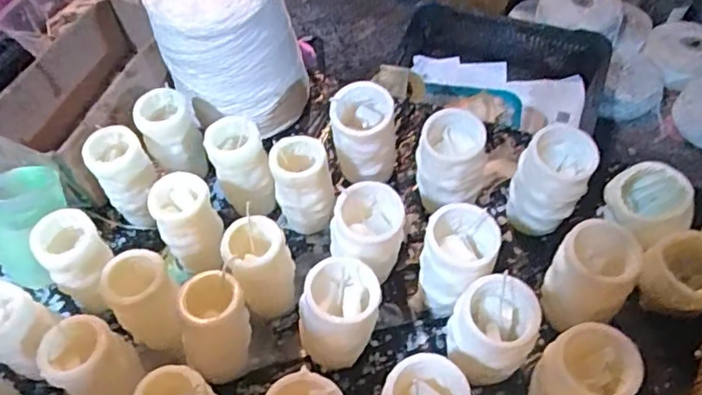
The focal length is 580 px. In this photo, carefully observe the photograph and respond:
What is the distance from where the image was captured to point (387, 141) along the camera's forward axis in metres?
0.553

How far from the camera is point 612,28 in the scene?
152.8 centimetres

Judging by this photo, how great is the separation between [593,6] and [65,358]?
5.003 feet

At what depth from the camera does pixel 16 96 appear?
0.579 metres

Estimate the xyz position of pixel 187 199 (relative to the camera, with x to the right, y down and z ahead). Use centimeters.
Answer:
(-14.6, 0.2, 52.3)

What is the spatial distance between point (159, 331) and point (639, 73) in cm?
148.0

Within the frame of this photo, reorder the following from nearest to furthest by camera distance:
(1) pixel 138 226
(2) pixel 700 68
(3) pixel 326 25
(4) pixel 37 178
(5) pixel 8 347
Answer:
1. (5) pixel 8 347
2. (4) pixel 37 178
3. (1) pixel 138 226
4. (2) pixel 700 68
5. (3) pixel 326 25

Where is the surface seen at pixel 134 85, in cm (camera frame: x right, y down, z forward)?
(-22.9, -11.9, 61.7)

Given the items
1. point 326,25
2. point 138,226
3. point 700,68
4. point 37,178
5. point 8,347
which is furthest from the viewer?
point 326,25

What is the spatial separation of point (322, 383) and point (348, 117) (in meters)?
0.268

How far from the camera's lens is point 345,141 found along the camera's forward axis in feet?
1.763

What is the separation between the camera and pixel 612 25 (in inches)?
60.26

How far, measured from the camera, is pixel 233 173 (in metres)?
0.552

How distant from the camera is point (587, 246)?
1.535 feet

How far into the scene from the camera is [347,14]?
5.997 feet

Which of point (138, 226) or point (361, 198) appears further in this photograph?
point (138, 226)

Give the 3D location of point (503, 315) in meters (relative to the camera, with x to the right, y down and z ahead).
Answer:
(0.120, 0.093, 0.460)

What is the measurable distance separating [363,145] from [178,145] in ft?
0.600

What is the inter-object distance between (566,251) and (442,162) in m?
0.128

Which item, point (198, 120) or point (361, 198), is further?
point (198, 120)

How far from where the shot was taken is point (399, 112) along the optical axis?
2.206ft

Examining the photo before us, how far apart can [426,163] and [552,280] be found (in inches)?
5.99

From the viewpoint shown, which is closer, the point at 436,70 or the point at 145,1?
the point at 145,1
